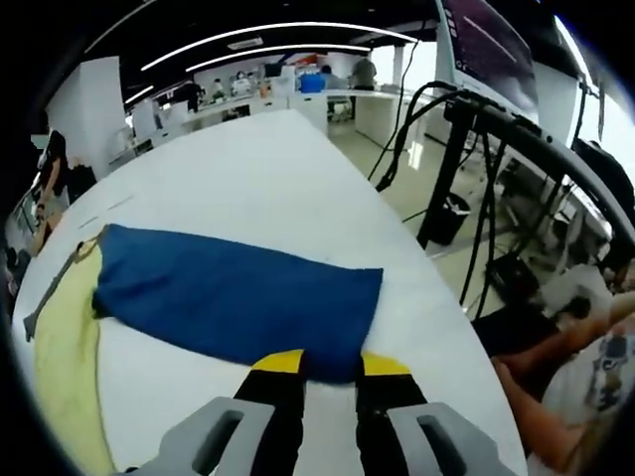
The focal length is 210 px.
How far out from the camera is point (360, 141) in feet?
9.00

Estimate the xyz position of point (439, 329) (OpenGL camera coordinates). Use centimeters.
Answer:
(8.7, -6.4, -12.1)

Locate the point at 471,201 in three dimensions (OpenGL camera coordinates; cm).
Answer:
(145.1, 38.1, -159.5)

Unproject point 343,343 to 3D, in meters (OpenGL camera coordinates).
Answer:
(0.016, -0.065, -0.118)

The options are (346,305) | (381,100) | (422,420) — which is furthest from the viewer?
(381,100)

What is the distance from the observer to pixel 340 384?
0.337ft

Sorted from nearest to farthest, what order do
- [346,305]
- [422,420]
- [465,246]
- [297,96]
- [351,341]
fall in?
1. [422,420]
2. [351,341]
3. [346,305]
4. [465,246]
5. [297,96]

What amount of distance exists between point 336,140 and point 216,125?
7.820 ft

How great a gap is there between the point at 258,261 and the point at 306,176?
158 millimetres

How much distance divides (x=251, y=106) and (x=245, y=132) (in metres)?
1.73

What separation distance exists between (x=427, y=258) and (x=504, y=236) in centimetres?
186.9

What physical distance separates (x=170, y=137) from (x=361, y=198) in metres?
2.48

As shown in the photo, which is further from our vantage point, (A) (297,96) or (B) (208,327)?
(A) (297,96)

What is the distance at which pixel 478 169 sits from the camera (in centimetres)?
198.3

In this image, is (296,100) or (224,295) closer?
(224,295)

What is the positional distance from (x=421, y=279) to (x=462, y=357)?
0.07 m

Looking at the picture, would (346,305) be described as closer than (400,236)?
Yes

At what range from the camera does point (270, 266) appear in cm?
17.1

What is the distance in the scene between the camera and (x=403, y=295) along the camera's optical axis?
145mm

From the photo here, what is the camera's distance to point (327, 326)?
13.0cm

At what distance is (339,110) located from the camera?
3431 mm

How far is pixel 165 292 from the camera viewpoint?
0.15 m

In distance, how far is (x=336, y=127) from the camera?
11.008ft
